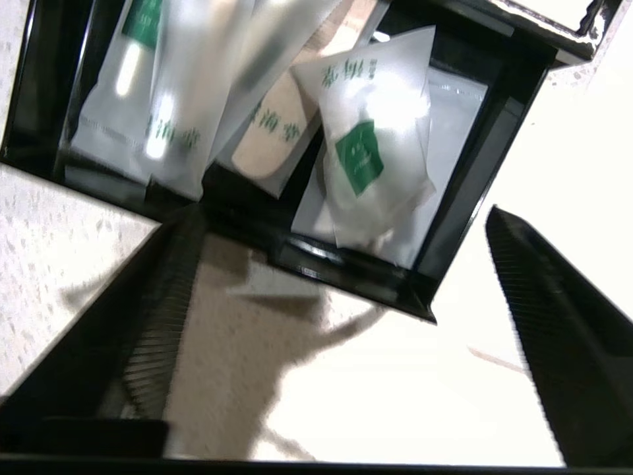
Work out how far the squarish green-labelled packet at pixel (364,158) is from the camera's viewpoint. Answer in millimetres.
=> 196 mm
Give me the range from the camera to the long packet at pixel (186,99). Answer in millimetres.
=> 188 mm
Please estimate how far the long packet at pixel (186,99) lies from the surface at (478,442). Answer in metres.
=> 0.27 m
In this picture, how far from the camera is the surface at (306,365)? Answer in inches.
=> 10 in
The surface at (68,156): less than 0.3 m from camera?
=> Yes
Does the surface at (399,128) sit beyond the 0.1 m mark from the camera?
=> Yes
